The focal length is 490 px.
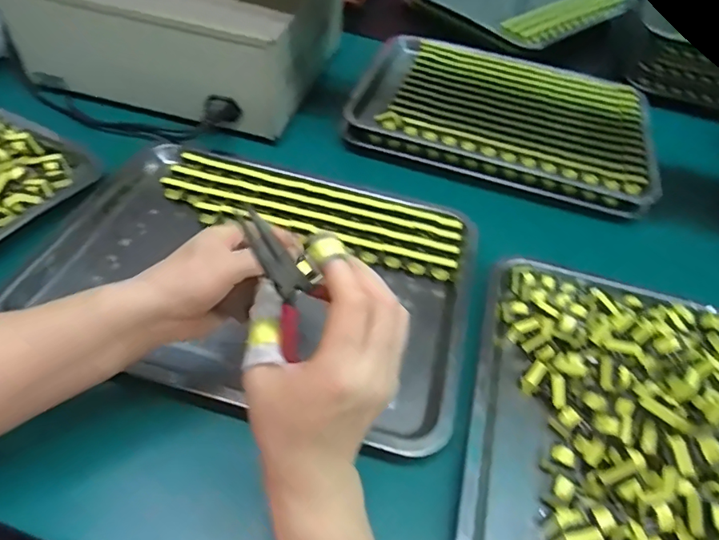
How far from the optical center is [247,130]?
613 mm

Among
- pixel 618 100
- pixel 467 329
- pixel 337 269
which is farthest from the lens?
pixel 618 100

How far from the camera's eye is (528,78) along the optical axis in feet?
2.400

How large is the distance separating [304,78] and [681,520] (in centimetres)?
59.7

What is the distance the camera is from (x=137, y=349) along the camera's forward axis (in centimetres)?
32.4

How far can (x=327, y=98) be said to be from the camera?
70.1 centimetres

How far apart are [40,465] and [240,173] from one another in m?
0.332

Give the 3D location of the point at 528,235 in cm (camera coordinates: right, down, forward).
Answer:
(26.8, -5.5, 78.5)

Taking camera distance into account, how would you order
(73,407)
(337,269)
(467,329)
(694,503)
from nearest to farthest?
1. (337,269)
2. (694,503)
3. (73,407)
4. (467,329)

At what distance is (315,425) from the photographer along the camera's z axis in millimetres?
240

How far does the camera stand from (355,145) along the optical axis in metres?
0.629

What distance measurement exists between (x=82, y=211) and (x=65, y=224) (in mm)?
22

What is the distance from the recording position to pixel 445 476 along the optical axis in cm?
37.8

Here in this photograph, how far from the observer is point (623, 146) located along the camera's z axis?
62.6 cm

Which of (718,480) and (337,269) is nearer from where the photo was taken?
(337,269)

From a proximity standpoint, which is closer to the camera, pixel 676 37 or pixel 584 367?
pixel 584 367

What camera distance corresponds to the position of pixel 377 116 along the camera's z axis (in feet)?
2.006

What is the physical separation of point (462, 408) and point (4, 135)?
528mm

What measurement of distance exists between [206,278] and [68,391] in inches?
4.42

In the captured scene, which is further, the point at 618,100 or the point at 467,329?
the point at 618,100

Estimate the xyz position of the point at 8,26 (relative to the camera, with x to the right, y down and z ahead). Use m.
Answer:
(-0.451, -0.313, 0.633)

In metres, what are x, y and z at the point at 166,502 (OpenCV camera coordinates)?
(-0.136, 0.163, 0.346)

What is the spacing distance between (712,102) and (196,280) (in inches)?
34.31
